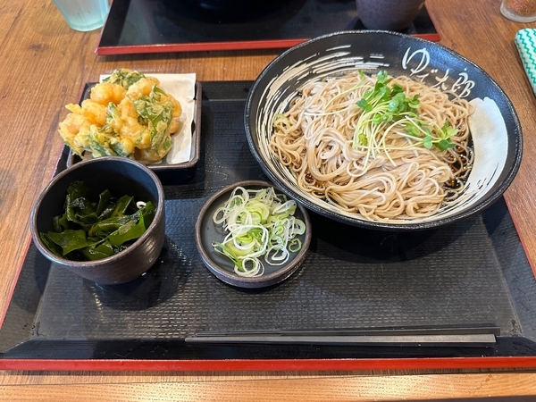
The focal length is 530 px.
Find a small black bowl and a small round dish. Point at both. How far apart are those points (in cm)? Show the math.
Small black bowl: pixel (120, 187), depth: about 42.0 cm
Small round dish: pixel (219, 234), depth: about 42.1 cm
Offset across the image: about 8.7 cm
Depth offset = 42.1 - 42.0 = 0.1 cm
Straight-line distance = sqrt(offset across the image^2 + depth offset^2) = sqrt(8.7^2 + 0.1^2) = 8.7 cm
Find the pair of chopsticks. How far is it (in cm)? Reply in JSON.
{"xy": [359, 338], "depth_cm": 37.7}
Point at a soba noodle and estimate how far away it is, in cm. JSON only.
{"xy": [377, 157], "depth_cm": 45.6}
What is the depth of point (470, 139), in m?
0.47
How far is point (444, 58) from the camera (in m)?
0.49
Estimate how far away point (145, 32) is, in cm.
60.7
